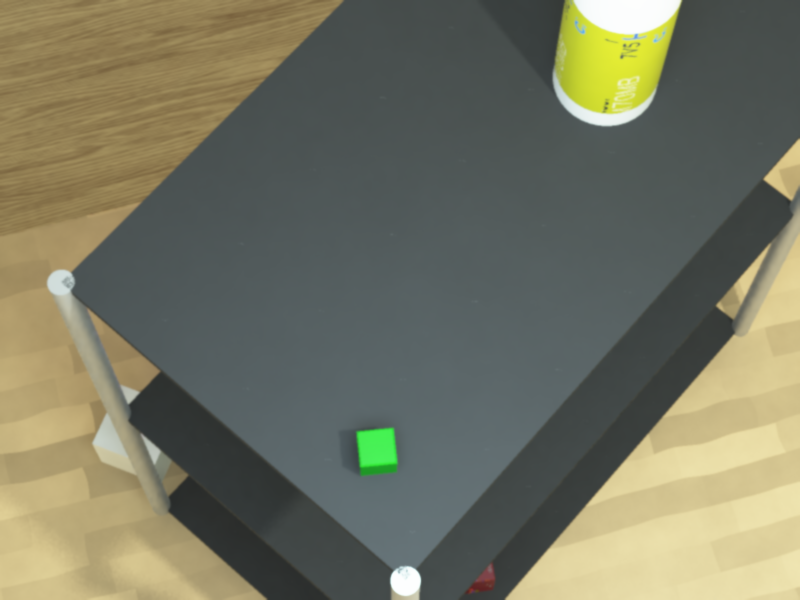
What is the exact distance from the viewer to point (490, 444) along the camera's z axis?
106.1 cm

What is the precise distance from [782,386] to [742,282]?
0.096 metres

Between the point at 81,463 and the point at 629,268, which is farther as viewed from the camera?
the point at 81,463

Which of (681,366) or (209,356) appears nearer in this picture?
(209,356)

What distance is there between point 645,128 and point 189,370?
29.8 cm

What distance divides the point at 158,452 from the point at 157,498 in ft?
0.123

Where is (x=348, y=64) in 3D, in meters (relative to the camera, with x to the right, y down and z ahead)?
(-0.030, -0.138, 1.141)

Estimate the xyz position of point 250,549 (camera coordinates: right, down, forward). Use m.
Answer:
(-0.119, 0.199, 1.552)

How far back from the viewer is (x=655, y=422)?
1589 millimetres

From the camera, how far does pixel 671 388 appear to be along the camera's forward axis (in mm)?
1600

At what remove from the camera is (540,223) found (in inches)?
43.54

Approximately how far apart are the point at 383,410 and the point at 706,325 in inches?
24.13

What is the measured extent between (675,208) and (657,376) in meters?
0.510

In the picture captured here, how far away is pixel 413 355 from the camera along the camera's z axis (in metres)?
1.078

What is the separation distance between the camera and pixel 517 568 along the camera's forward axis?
60.90 inches

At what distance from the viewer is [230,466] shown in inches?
51.79

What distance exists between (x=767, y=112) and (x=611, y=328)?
164mm

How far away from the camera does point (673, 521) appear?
61.72 inches

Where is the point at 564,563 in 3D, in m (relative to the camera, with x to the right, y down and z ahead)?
(0.132, 0.211, 1.555)

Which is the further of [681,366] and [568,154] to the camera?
[681,366]

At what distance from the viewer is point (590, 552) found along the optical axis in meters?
1.559
